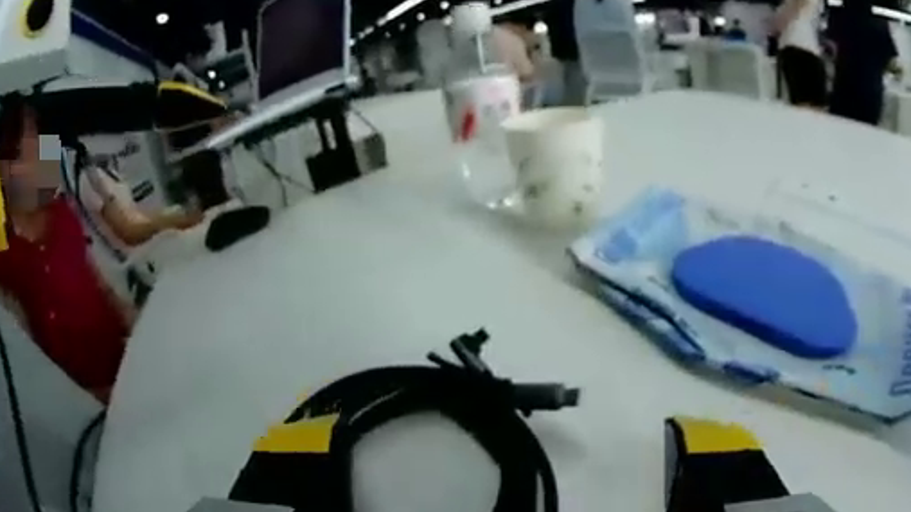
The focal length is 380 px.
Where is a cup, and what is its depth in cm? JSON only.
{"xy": [552, 142], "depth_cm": 22.8}
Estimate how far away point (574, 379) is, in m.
0.15
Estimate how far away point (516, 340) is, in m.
0.18
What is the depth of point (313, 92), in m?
0.45
